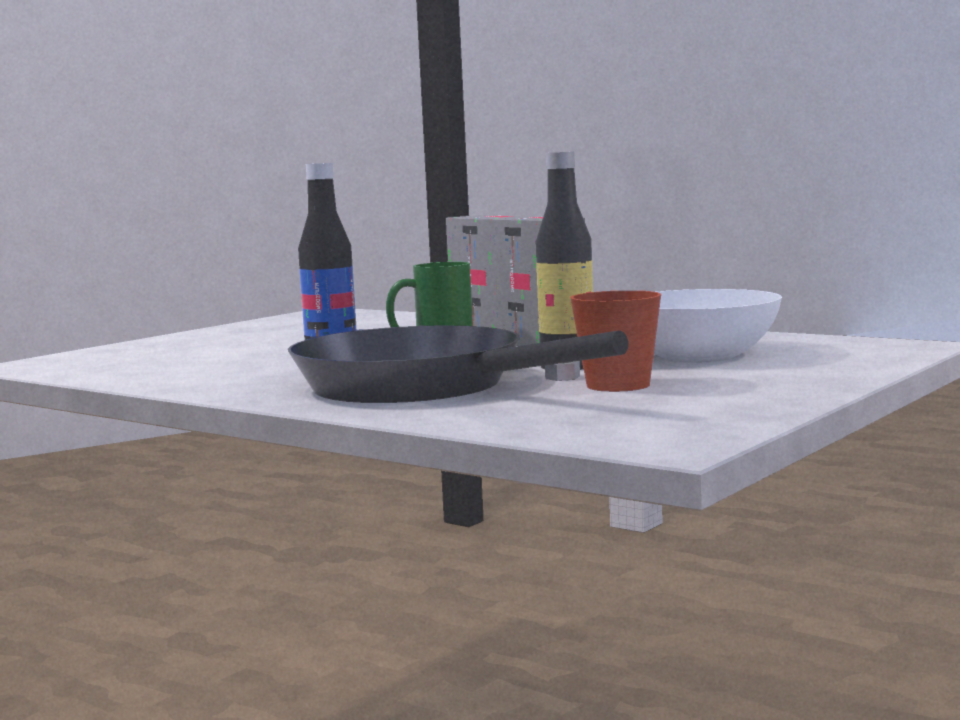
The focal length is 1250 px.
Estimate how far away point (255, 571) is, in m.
2.88
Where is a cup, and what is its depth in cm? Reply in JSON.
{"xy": [627, 320], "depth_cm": 118.9}
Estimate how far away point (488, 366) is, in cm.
119.7
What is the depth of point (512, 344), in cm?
125.2
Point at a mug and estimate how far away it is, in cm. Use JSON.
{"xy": [437, 294], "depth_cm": 144.9}
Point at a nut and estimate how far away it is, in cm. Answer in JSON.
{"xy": [563, 371], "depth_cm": 128.0}
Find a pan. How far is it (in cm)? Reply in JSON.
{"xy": [431, 371], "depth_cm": 119.0}
